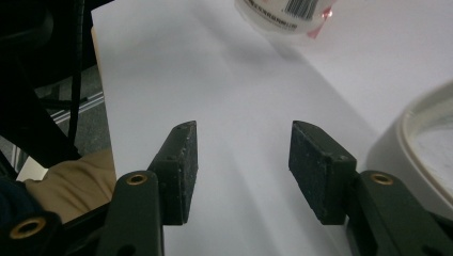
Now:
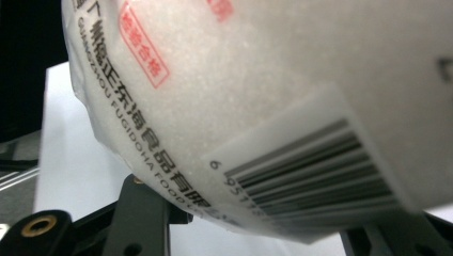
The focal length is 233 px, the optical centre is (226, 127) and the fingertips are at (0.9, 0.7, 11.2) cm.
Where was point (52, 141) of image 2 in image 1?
[109, 71]
